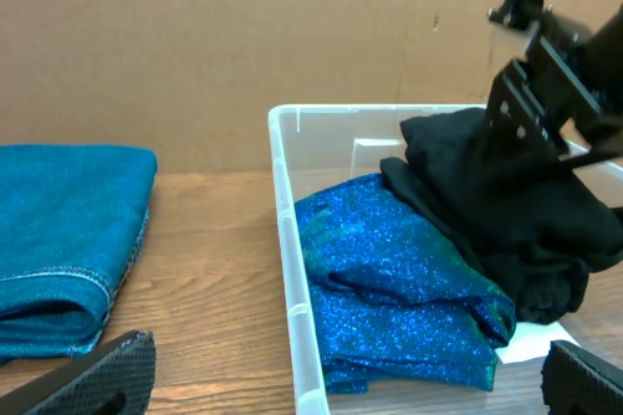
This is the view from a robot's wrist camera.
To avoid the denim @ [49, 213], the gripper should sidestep right.
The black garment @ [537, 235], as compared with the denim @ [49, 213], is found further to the right in the image.
